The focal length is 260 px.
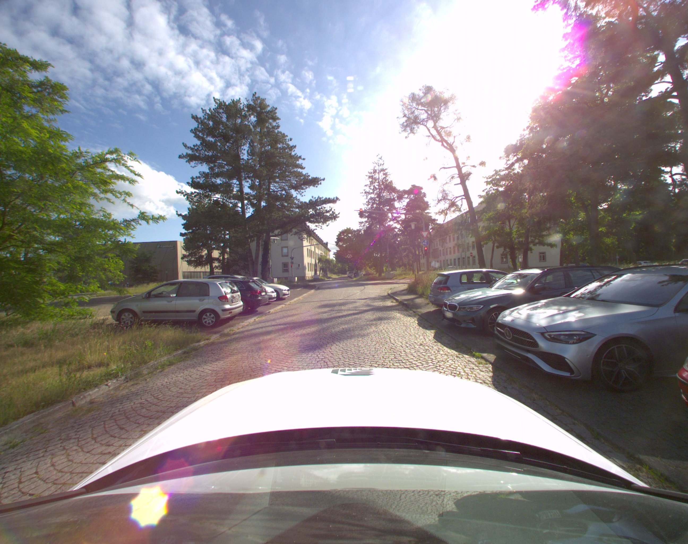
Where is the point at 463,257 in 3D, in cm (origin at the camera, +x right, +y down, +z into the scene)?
(3032, -341, 6801)

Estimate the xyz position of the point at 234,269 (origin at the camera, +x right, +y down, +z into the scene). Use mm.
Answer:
(-25398, -274, 57330)

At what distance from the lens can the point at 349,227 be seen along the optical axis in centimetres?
6646

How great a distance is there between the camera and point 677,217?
9.06m

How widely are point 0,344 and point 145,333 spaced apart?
3.83 meters

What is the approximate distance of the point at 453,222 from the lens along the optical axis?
28.5 metres

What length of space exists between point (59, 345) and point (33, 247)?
3.83 m

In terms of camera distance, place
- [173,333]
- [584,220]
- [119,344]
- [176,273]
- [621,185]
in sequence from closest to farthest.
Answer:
1. [119,344]
2. [173,333]
3. [621,185]
4. [584,220]
5. [176,273]

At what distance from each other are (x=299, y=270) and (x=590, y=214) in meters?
47.6

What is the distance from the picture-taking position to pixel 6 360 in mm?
5193

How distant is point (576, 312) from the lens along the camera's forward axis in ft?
11.8

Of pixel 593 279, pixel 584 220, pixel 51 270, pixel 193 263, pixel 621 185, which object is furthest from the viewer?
pixel 193 263

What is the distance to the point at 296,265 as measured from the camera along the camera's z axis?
57.1 m

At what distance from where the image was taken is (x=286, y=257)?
187 ft

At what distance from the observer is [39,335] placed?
6.48 metres

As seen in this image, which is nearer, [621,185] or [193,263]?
[621,185]

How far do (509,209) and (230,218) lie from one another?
30.8m

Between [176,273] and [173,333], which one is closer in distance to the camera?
[173,333]

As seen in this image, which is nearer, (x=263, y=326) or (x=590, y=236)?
(x=263, y=326)

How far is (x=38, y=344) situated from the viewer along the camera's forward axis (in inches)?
236

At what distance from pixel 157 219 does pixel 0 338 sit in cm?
548

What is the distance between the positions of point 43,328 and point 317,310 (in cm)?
773

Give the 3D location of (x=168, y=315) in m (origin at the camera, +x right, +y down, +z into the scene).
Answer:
(-5.51, 1.35, 7.88)
